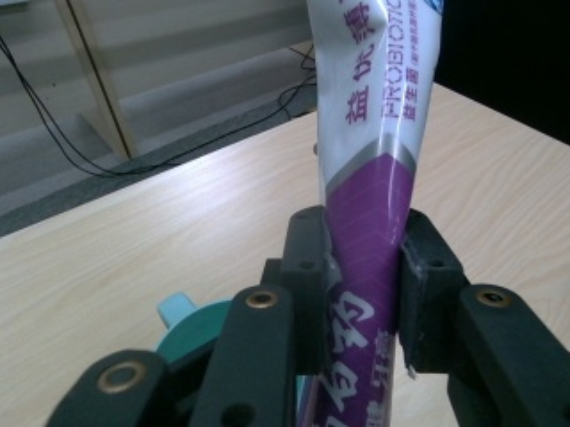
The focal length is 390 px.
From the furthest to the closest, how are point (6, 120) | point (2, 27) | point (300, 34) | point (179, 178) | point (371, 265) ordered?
point (300, 34)
point (6, 120)
point (2, 27)
point (179, 178)
point (371, 265)

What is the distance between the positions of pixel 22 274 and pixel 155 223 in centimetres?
11.7

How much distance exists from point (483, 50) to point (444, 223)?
562mm

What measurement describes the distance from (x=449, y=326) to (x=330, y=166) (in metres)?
0.046

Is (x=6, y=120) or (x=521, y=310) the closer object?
(x=521, y=310)

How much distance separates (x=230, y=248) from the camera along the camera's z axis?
0.368 meters

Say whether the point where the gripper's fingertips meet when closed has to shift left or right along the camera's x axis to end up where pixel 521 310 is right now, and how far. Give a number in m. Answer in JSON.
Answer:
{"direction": "right", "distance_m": 0.022}

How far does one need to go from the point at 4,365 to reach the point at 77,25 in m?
1.216

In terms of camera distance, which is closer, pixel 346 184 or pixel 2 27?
pixel 346 184

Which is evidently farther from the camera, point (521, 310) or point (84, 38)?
point (84, 38)

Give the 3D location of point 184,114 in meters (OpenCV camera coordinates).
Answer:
(-0.443, -0.440, 1.766)

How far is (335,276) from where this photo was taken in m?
0.087

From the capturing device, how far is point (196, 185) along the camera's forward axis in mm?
433

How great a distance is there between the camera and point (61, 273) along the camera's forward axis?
35.5 centimetres

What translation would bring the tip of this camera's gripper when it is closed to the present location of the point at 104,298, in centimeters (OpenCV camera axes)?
(-16.9, 6.3, 22.3)

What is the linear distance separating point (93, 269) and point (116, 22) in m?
1.192

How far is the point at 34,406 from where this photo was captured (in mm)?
275

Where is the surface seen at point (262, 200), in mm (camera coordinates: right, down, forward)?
(-23, -14, 415)

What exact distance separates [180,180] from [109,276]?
0.134 meters

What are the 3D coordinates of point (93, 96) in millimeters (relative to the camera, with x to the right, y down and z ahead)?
(-646, -396, 1368)

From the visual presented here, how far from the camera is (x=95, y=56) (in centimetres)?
129.8

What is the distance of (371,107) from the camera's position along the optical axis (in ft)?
0.295

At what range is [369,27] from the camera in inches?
3.63

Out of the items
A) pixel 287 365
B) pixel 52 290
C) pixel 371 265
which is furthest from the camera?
pixel 52 290

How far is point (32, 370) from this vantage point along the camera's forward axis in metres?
0.293

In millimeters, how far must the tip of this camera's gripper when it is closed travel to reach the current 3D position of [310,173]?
335

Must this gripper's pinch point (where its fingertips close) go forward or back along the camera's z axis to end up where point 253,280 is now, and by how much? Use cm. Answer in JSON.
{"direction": "forward", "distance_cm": 23.0}
